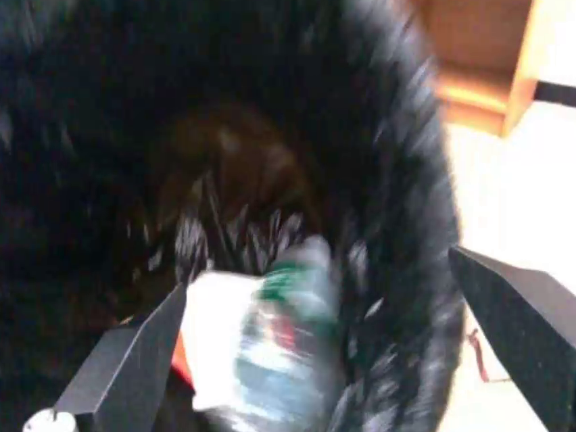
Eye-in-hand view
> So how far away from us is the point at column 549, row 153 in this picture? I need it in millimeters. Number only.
846
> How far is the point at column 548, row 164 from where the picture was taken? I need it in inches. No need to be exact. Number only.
32
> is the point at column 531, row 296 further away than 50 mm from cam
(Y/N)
Y
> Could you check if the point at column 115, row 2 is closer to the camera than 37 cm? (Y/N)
Y
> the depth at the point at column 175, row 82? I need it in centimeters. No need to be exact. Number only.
22
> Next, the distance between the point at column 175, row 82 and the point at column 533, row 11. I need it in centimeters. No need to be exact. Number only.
92
